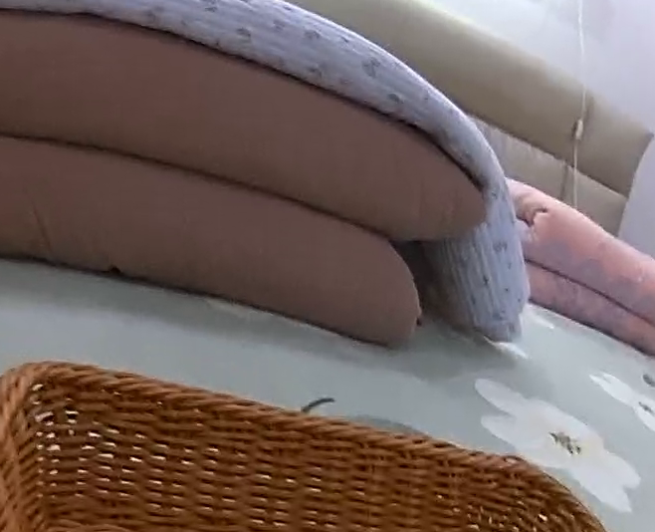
**Question:** Between point (453, 156) and point (510, 518), what's closest to the camera?
**Answer:** point (510, 518)

**Question:** Point (195, 50) is how far from point (510, 518)? (in centimeters)
**Answer:** Roughly 43.4 cm in a straight line.

**Question:** Is point (599, 162) more than 400 cm from where the picture was taken?
**Answer:** no

**Question:** Tell me how far into the scene point (38, 489) sits, measured from the camera. (in centimeters)
**Answer:** 21.2 cm, roughly.

**Question:** What is the depth separation between point (96, 468) and point (403, 526), the farther of the two? (in centimeters)
**Answer:** My estimate is 4.5 cm.

**Question:** Report the depth value at point (195, 50). (in centimeters)
**Answer:** Maybe 50.3 cm.

